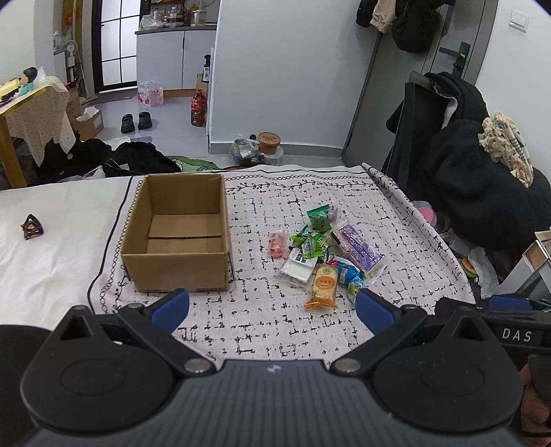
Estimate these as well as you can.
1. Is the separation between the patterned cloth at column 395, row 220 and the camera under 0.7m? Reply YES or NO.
YES
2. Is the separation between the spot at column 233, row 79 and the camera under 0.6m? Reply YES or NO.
NO
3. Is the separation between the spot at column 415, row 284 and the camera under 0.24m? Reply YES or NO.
NO
